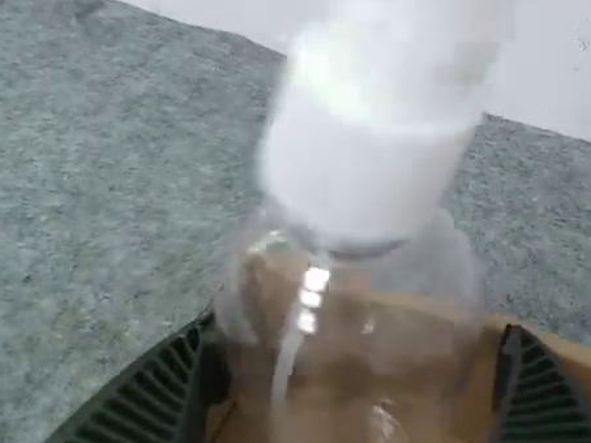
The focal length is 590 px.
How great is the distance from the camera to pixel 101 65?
0.36 meters

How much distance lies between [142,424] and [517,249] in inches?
7.81

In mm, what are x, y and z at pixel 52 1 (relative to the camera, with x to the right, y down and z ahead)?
(-167, -152, 406)

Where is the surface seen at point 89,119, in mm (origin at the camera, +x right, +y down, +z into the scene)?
(-113, -56, 323)

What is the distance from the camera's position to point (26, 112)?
0.33 metres

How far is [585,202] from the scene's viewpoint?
267 mm

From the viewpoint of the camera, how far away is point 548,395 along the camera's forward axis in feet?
0.33

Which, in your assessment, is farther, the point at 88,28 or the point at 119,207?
the point at 88,28

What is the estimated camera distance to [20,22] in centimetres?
39.0

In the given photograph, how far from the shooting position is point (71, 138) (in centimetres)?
31.2

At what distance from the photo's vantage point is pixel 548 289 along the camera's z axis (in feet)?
0.77

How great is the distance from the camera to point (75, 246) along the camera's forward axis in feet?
0.85

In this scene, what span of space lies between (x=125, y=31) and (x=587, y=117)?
28.1 centimetres

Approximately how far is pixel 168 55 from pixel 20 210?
141 millimetres

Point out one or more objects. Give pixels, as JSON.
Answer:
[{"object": "clear plastic bottle", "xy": [342, 326]}]

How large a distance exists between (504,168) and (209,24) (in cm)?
20.7
